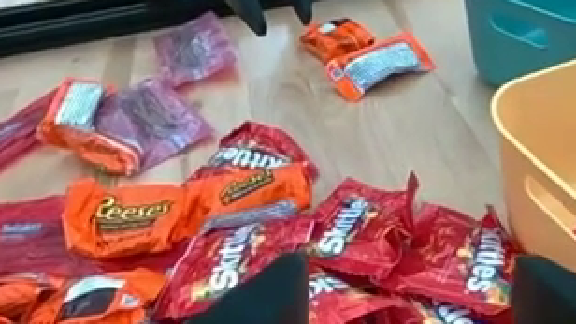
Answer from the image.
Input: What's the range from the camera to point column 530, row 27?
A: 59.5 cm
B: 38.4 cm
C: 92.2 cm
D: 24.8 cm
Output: B
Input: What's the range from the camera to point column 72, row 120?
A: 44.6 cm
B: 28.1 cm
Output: A
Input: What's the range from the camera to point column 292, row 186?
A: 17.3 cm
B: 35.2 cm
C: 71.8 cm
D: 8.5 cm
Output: B
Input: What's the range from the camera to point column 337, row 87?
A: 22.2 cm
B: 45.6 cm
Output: B
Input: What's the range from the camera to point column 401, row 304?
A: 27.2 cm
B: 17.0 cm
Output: A
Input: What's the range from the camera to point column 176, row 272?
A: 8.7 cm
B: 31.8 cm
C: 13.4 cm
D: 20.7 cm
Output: B
